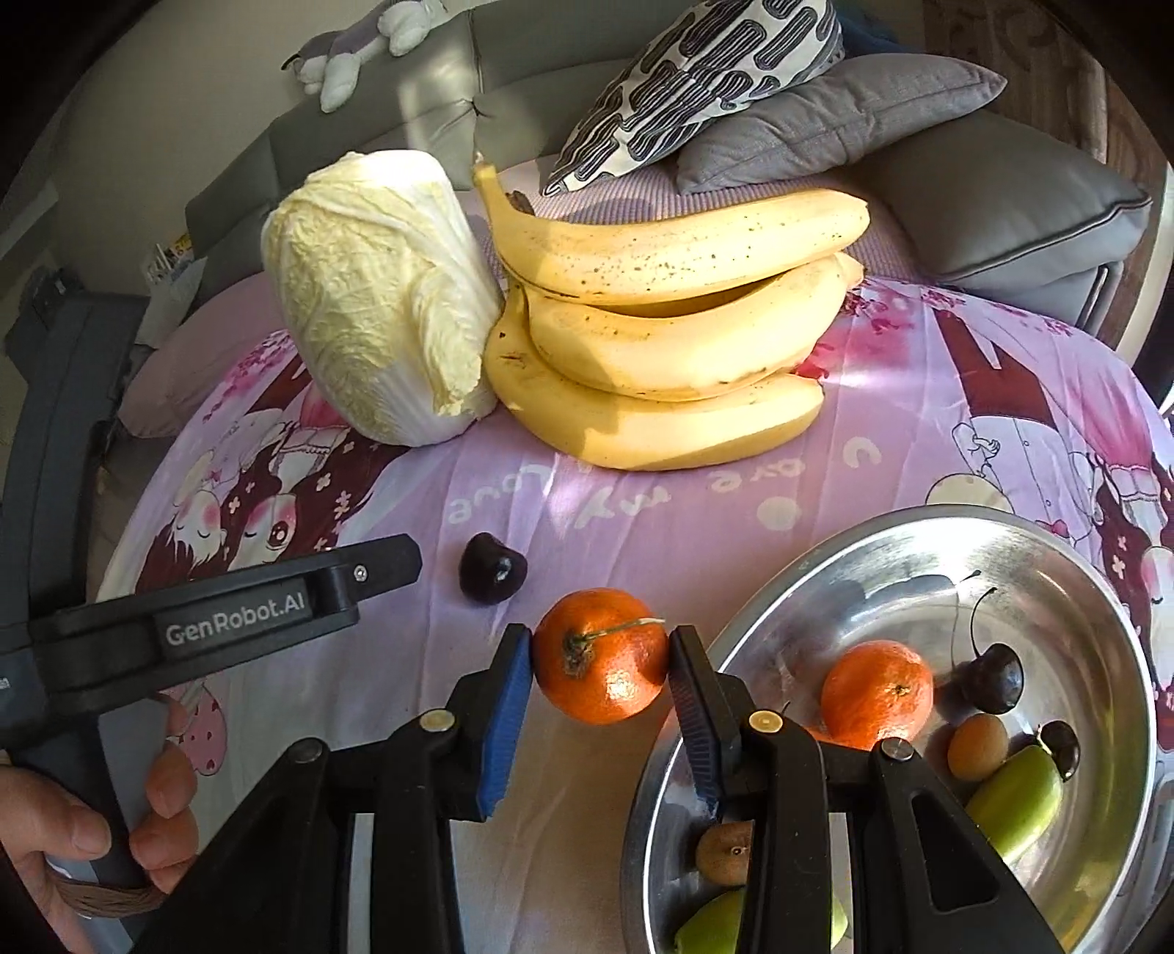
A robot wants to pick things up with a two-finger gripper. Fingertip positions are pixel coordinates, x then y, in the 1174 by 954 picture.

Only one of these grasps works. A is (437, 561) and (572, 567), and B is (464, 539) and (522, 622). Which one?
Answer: A

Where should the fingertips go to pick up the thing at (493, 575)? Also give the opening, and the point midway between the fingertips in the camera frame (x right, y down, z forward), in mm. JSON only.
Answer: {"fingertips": [[432, 601], [563, 550]], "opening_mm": 65, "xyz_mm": [-44, 26, 193]}

